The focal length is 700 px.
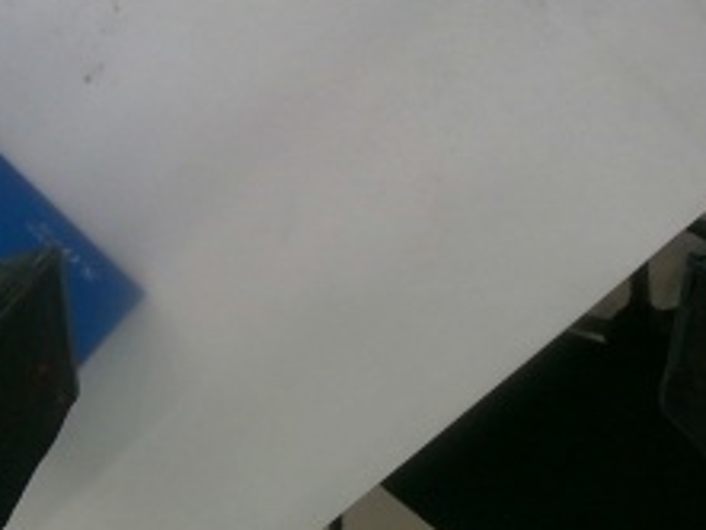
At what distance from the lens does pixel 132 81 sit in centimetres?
32.5

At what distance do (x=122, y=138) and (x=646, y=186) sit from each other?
24.9 centimetres

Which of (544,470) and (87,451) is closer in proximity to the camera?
(87,451)

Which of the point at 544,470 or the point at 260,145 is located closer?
the point at 260,145

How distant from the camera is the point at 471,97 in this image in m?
0.324

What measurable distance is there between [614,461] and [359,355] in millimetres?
230

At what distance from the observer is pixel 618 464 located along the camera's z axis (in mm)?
477

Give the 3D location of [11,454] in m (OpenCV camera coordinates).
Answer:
(-0.039, 0.022, 0.077)

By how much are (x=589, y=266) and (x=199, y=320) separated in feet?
0.624

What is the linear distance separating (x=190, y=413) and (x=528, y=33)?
0.247 meters

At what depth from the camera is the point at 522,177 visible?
0.330m

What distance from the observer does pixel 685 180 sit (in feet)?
1.080

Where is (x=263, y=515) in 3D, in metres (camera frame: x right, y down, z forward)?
(-0.047, 0.129, 0.361)

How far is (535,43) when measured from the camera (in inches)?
12.59

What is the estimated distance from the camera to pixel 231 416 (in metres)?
0.353

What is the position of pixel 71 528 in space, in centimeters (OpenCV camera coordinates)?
(-15.1, 14.1, 36.6)

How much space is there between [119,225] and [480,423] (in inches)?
10.83

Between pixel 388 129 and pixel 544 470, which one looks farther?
pixel 544 470

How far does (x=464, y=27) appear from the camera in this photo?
319 millimetres

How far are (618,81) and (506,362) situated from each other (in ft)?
0.462

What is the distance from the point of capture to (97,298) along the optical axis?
311 mm
